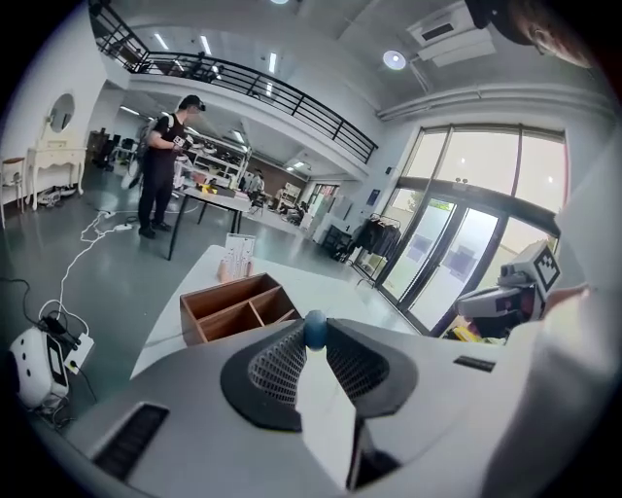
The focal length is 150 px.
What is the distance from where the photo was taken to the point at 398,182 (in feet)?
11.095

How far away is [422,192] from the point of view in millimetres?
2783

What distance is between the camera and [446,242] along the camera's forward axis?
2.140 metres

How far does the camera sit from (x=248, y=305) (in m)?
0.229

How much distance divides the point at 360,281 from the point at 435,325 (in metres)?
1.730

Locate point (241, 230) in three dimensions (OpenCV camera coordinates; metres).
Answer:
(-1.480, -0.359, 2.855)

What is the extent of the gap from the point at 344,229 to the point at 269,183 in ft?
10.724

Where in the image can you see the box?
[233,305]

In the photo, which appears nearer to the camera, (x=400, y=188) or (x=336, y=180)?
(x=400, y=188)

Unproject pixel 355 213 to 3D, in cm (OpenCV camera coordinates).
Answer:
(123.9, -99.9, 418.1)

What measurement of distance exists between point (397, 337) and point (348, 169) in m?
4.548

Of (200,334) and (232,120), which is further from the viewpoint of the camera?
(232,120)

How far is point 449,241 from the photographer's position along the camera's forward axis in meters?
2.095

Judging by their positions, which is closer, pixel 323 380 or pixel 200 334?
pixel 200 334

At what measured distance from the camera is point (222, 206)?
46.61 inches

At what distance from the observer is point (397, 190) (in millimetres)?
3438

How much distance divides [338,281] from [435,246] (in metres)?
2.693

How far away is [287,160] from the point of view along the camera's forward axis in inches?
193.50
